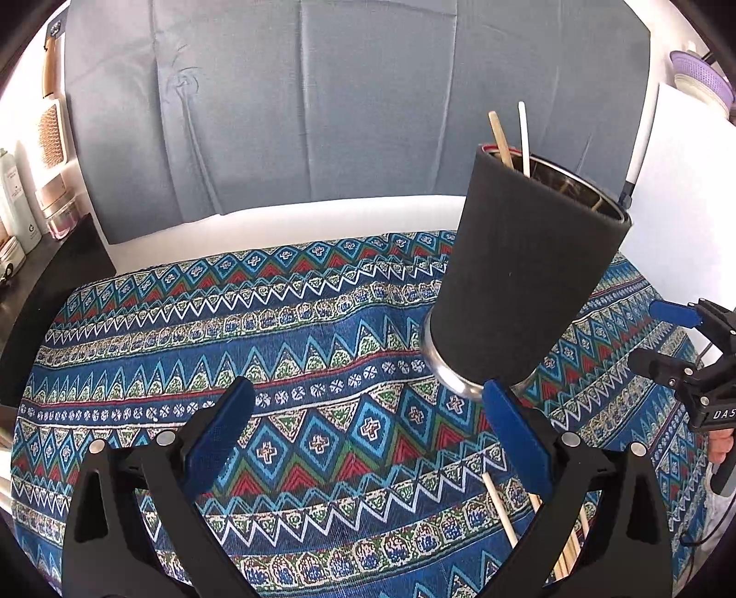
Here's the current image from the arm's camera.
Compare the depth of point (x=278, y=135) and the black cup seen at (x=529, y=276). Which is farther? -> point (x=278, y=135)
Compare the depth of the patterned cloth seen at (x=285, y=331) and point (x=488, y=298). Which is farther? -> the patterned cloth seen at (x=285, y=331)
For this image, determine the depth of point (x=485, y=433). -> 0.181 m
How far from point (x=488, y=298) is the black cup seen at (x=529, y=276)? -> 0.031 m
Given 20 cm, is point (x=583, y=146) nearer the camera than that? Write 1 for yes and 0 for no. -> 0
